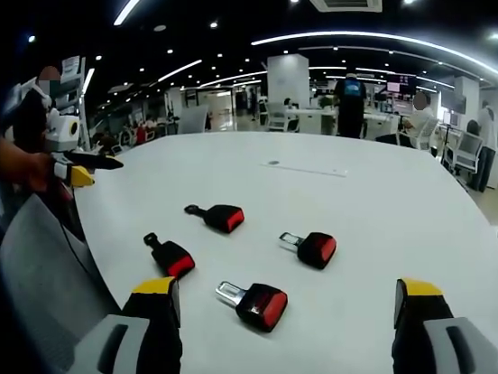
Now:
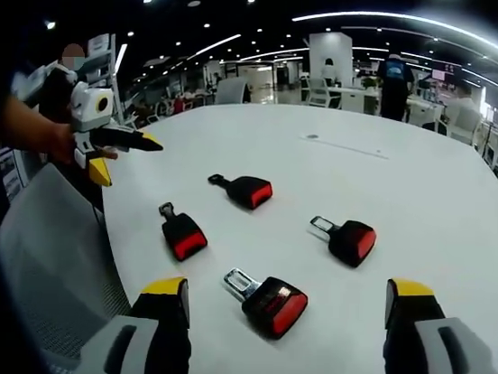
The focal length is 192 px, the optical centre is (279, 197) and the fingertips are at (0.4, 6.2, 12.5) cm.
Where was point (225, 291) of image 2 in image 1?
[218, 301]
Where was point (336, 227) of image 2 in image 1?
[302, 239]
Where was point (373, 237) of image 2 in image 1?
[333, 243]
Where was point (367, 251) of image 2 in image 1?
[330, 255]
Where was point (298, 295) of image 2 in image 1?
[279, 294]
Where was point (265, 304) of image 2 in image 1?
[254, 304]
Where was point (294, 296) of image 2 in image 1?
[276, 295]
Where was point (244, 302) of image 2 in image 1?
[236, 306]
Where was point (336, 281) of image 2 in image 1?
[307, 281]
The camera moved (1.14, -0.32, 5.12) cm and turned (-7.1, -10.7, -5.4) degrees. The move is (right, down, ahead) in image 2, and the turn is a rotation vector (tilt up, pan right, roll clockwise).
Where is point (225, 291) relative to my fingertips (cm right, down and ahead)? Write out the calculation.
Same point in image 1: (218, 301)
Lens distortion: too large to triangulate
Depth by eye ≈ 18.9 cm
Right of the camera ≈ -6.0 cm
Down from the camera ≈ 10.4 cm
Offset = (right, down, depth) - fingertips = (-6.0, 10.4, 18.9) - (0.4, 6.2, 12.5) = (-6.4, 4.2, 6.4) cm
Between the fingers? no
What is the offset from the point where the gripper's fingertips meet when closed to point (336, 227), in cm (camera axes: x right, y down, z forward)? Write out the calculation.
Same point in image 1: (302, 239)
Lens distortion: small
Without the rotation = (302, 239) rotated by (7.1, 10.7, 5.4) degrees = (336, 219)
Shift in y = 219 - 227 = -8 px, too small to triangulate
Depth by eye ≈ 23.9 cm
Right of the camera ≈ 7.4 cm
Down from the camera ≈ 3.8 cm
Offset = (right, down, depth) - fingertips = (7.4, 3.8, 23.9) - (0.4, 6.2, 12.5) = (7.0, -2.4, 11.4) cm
Between the fingers? no
